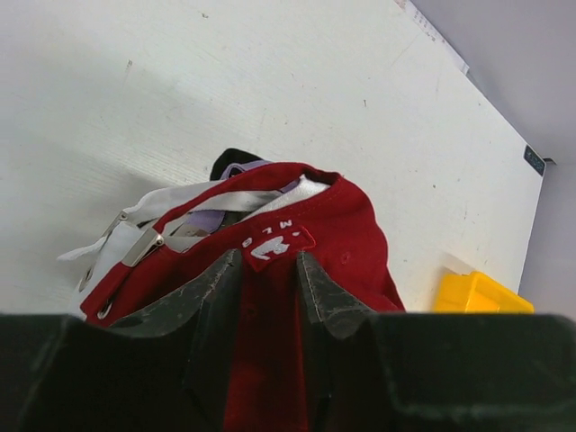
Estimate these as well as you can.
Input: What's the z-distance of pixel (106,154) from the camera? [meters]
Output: The depth of pixel (106,154) is 0.336 meters.
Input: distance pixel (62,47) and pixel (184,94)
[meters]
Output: The real-world distance between pixel (62,47) and pixel (184,94) is approximately 0.113 meters.
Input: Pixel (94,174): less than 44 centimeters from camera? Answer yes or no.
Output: Yes.
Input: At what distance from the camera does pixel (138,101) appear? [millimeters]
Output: The depth of pixel (138,101) is 349 millimeters.
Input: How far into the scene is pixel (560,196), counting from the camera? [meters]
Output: From where the picture was taken, pixel (560,196) is about 0.840 meters away.
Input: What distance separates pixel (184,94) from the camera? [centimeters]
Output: Pixel (184,94) sits 37.2 centimeters from the camera.
